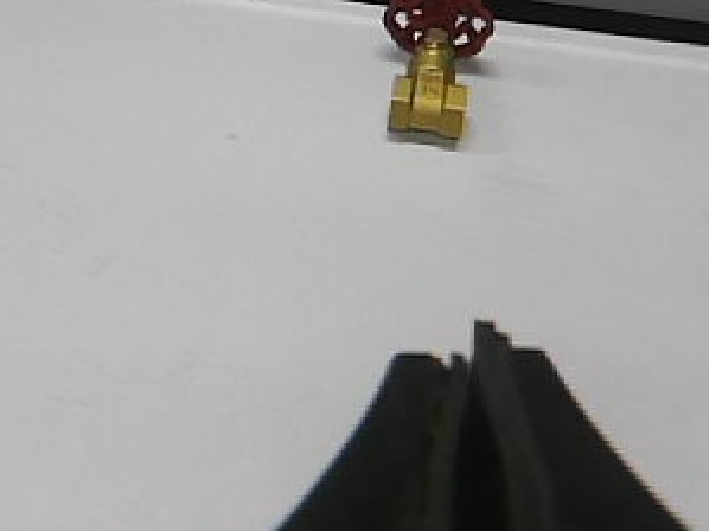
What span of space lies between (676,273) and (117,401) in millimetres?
226

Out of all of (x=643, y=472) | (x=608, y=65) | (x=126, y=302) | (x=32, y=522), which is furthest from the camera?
(x=608, y=65)

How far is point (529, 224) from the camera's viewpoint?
1.598 feet

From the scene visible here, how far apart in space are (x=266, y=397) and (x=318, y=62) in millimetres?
196

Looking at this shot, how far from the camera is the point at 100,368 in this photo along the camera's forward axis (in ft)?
1.372

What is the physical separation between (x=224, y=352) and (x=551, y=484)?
341 mm

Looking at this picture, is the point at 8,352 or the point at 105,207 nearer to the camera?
the point at 8,352

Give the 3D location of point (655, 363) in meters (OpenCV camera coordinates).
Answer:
(0.115, 0.038, 0.440)

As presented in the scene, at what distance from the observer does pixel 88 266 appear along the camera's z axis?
1.474 feet

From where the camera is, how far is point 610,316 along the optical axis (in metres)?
0.455

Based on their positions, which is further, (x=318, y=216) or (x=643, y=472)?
(x=318, y=216)

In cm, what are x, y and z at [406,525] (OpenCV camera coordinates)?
(0.4, 1.9, 8.6)

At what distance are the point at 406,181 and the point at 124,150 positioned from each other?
0.119m

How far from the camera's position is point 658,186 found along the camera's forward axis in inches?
20.11

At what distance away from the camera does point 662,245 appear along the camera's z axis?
0.485 m

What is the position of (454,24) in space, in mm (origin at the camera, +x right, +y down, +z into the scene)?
(46, -112, 534)

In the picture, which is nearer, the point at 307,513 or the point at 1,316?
the point at 307,513

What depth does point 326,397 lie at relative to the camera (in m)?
0.417

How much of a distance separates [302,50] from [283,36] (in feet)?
0.048

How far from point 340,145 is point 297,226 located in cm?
5.4

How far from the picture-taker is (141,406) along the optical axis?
408 millimetres

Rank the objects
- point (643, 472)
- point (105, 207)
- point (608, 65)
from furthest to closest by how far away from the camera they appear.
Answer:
point (608, 65), point (105, 207), point (643, 472)

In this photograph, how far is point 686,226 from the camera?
0.494 metres
